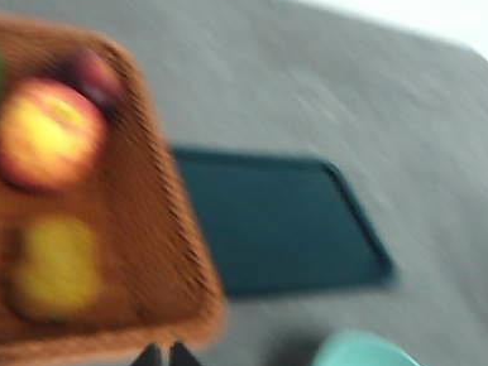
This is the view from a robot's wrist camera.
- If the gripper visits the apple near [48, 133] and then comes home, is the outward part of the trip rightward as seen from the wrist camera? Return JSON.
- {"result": "no"}
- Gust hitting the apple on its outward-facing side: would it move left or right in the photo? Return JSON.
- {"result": "right"}
